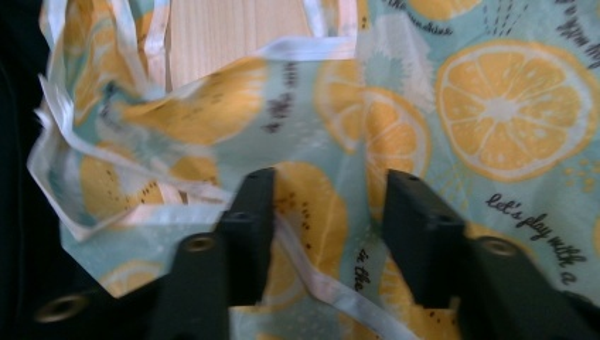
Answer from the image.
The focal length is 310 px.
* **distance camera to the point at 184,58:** 130 mm.
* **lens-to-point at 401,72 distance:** 106 mm.
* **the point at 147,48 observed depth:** 128 mm.
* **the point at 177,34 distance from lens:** 132 mm.
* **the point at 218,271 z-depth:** 62 mm.
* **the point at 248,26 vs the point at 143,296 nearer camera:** The point at 143,296.
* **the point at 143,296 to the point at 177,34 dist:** 112 mm.
